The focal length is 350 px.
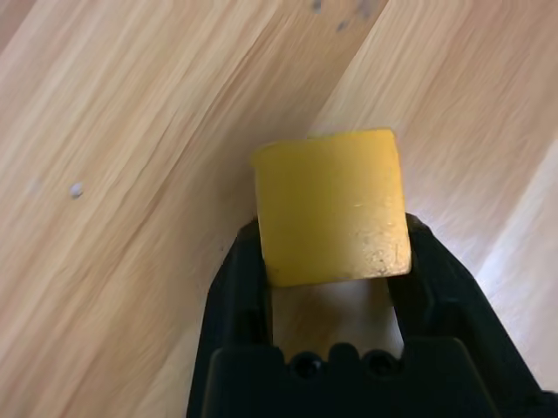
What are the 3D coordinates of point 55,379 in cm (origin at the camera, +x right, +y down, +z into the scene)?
(-9.6, 7.3, 14.6)

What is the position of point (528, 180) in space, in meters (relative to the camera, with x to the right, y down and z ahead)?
(0.096, -0.011, 0.131)

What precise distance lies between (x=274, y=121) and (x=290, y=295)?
0.238 ft

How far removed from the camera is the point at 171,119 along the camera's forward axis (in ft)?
0.48

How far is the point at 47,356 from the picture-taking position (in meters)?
0.15

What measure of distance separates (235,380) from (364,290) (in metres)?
0.09

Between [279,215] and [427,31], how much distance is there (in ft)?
0.35

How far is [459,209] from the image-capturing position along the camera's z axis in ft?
0.44

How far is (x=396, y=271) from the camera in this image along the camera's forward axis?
0.09 meters

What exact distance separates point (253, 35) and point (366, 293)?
0.12 m

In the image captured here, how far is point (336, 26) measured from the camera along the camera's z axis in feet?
0.48

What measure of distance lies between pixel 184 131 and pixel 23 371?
125 millimetres

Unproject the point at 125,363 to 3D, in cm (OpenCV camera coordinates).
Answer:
(-6.5, 6.5, 14.4)

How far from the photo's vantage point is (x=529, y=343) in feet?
0.41

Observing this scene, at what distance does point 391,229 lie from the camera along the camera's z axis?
90mm

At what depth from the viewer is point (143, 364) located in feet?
0.47

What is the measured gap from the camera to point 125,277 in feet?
0.48

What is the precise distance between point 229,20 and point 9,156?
11.5 cm
